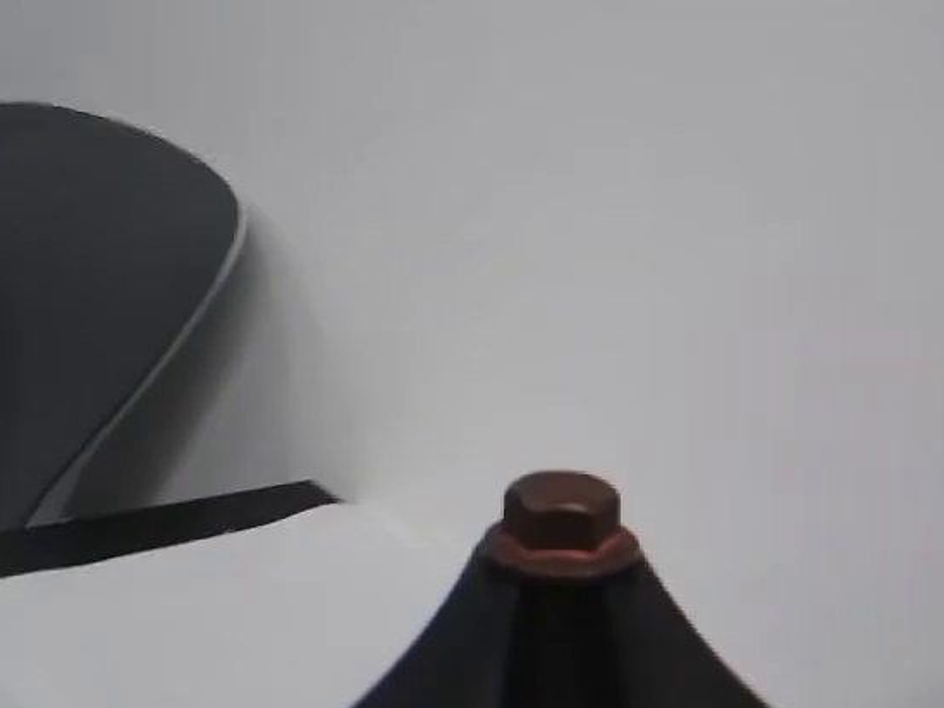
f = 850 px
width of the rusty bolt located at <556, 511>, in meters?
0.010m
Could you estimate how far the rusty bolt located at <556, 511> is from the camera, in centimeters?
10.3cm from the camera.
